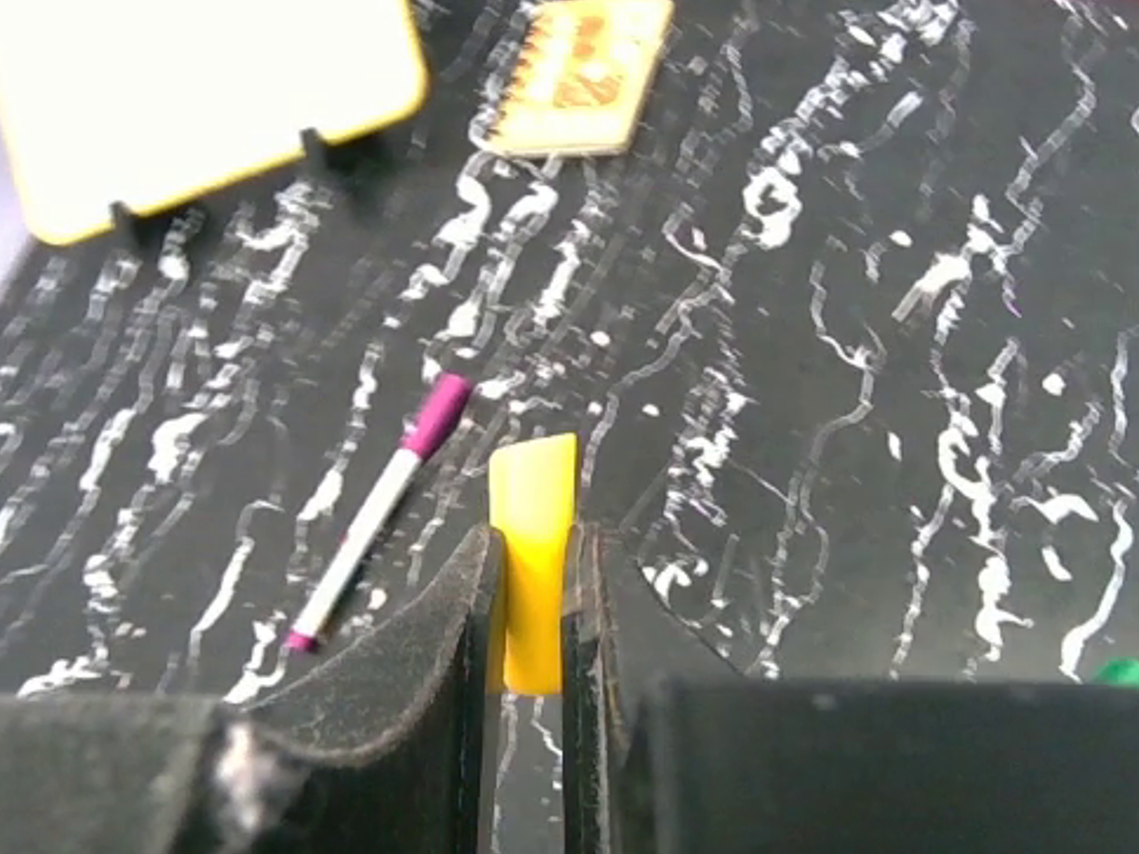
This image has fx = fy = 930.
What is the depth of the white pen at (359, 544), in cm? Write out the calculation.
True size ≈ 14.1 cm
Endpoints: (296, 648), (462, 378)
Apparent size = √((462 − 296)² + (648 − 378)²) = 317 px
Distance from the camera = focal length × true size ÷ apparent size = 930 × 14.1 ÷ 317 = 41.4 cm
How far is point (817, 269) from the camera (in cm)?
39.2
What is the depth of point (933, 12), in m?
0.429
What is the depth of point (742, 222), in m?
0.419
